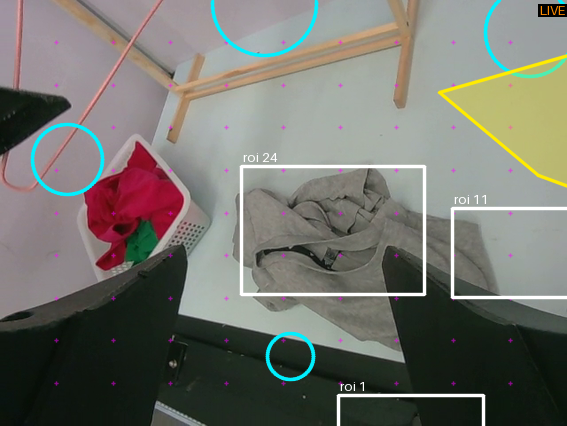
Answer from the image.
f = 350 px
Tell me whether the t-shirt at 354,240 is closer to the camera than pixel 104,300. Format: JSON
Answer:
{"estimate": false}
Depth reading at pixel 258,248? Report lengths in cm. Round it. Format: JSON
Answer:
{"estimate_cm": 51}
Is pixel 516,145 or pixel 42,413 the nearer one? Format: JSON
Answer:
{"estimate": "pixel 42,413"}
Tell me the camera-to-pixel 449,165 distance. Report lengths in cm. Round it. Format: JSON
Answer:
{"estimate_cm": 49}
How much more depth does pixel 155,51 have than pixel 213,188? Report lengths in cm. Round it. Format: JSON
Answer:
{"estimate_cm": 25}
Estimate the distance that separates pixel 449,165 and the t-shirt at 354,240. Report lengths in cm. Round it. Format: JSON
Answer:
{"estimate_cm": 17}
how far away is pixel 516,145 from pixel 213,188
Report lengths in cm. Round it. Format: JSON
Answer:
{"estimate_cm": 56}
